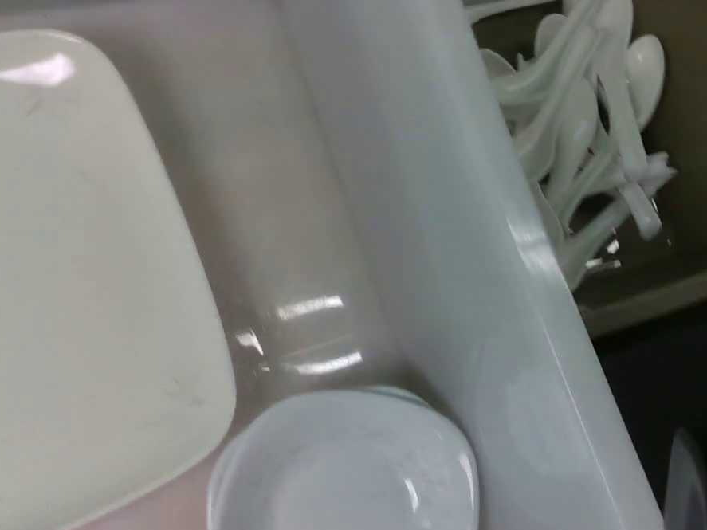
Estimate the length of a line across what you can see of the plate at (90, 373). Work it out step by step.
True size: about 23.3 cm
Edges: (89, 44), (89, 520)
Apparent size = 520 - 44 = 476 px
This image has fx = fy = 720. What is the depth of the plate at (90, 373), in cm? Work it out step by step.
Distance = focal length * true size / apparent size = 720 * 23.3 / 476 = 35.2 cm
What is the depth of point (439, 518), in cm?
37.7
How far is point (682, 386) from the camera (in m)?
0.47
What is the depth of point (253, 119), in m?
0.41
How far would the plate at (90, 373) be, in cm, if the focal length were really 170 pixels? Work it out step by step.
Distance = focal length * true size / apparent size = 170 * 23.3 / 476 = 8.3 cm
